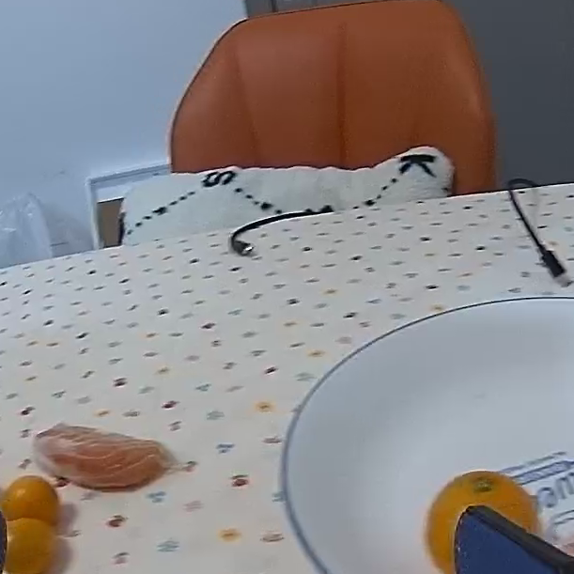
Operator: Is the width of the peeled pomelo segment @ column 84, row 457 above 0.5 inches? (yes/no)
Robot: yes
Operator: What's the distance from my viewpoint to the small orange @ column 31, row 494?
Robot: 11.3 inches
